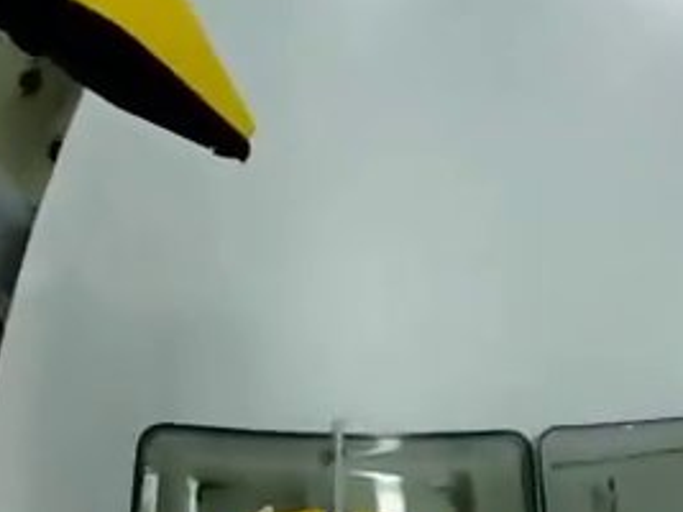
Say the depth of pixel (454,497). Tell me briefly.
About 174 millimetres from the camera.
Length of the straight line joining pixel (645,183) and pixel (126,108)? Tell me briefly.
About 283 millimetres, straight-line.
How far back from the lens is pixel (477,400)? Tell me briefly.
Depth: 203 millimetres.
